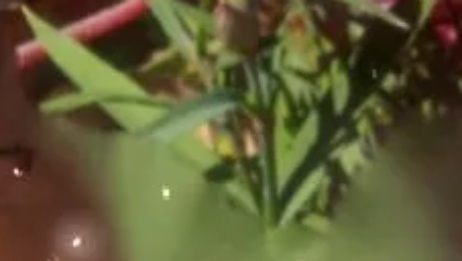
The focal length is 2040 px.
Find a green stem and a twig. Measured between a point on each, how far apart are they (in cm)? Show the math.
Green stem: at (265, 145), depth ≈ 19.7 cm
Twig: at (112, 13), depth ≈ 21.5 cm
Offset across the image ≈ 2.1 cm
Depth offset = 21.5 − 19.7 = 1.8 cm
Straight-line distance = √(offset across the image² + depth offset²) = √(2.1² + 1.8²) = 2.8 cm
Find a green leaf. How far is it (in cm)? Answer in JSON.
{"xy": [104, 84], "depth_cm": 19.8}
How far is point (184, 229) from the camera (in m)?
0.20
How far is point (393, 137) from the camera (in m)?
0.20
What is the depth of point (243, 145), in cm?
20.1
